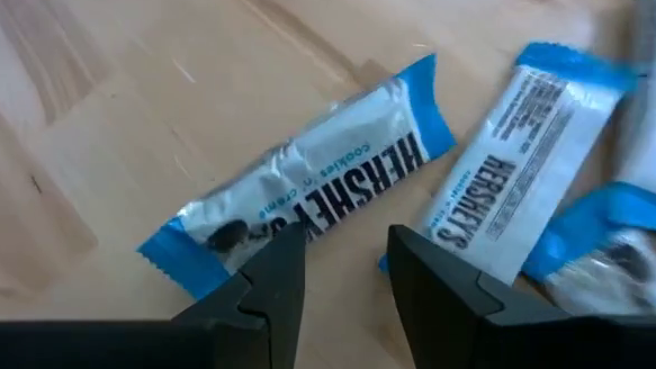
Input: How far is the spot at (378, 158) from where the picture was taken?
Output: 103 millimeters.
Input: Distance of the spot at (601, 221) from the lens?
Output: 102 millimeters.
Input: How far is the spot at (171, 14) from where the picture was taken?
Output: 138 millimeters.
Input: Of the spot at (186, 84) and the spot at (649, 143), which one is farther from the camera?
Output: The spot at (186, 84).
